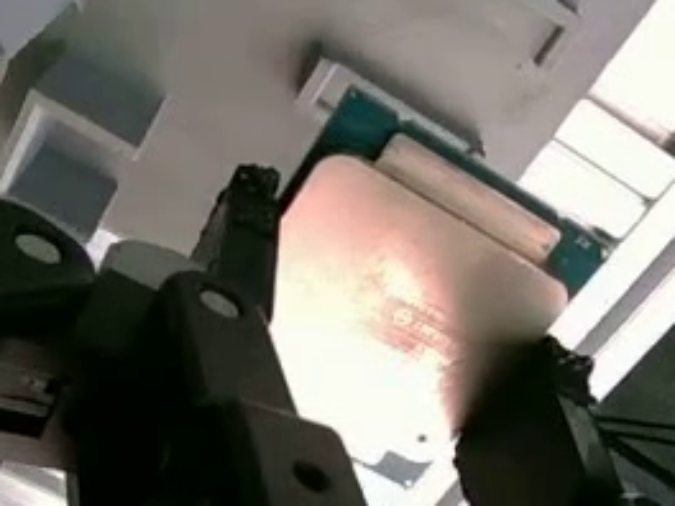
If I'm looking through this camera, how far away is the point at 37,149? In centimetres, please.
31.1
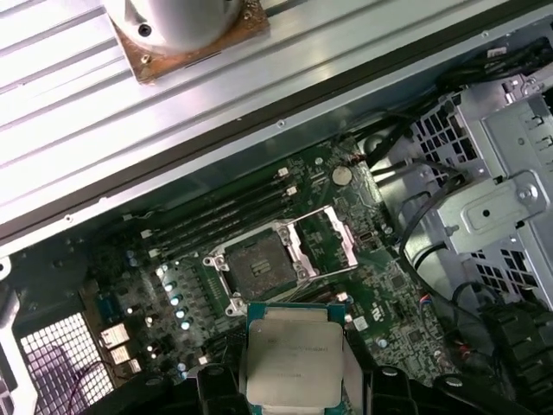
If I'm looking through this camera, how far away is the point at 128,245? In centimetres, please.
34.8
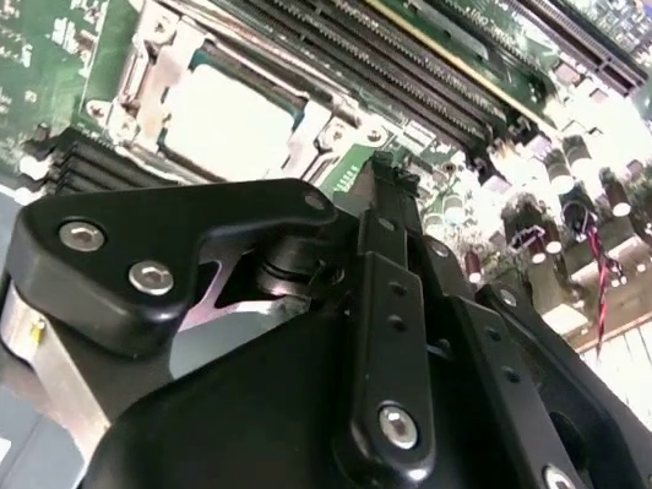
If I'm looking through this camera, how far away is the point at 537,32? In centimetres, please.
14.4
